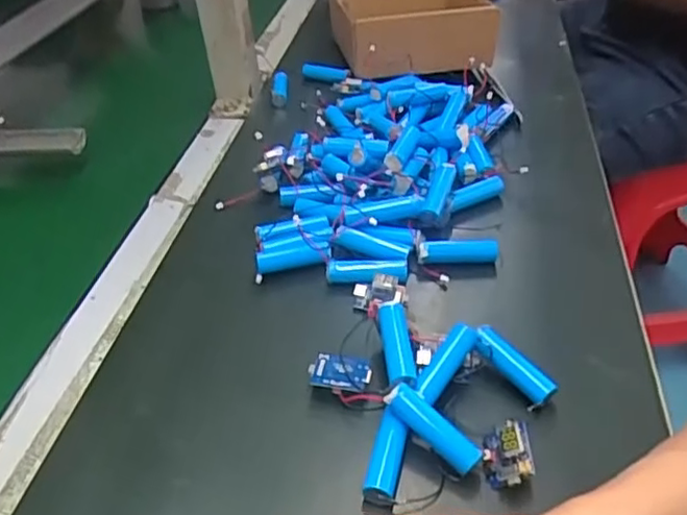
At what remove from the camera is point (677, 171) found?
3.454 feet

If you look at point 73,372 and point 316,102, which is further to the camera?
point 316,102

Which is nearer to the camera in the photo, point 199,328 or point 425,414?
point 425,414

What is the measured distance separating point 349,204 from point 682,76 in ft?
2.452

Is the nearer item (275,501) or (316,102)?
(275,501)

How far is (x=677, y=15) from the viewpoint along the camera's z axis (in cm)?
94.8

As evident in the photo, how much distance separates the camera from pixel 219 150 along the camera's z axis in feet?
1.820

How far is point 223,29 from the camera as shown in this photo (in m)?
0.582

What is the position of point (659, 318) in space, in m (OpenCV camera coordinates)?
(0.554, 0.107, 1.188)

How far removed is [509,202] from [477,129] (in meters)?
0.078

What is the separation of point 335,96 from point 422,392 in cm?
34.0

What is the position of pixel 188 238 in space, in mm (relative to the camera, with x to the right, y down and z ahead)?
(-112, -14, 466)

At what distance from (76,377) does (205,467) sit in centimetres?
15.9

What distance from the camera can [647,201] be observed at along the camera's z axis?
1.071 m

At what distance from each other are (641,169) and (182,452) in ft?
2.748

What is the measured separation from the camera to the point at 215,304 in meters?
0.454

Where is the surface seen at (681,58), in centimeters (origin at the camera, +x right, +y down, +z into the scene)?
(48.9, -28.8, 98.1)

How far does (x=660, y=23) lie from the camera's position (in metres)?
0.964

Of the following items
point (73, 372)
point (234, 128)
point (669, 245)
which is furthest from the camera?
point (669, 245)

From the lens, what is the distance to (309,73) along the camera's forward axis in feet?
2.106

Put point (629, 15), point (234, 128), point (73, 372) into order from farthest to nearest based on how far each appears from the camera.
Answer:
point (629, 15)
point (234, 128)
point (73, 372)

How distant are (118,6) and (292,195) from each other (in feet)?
5.072

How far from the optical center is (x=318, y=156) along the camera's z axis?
19.53 inches
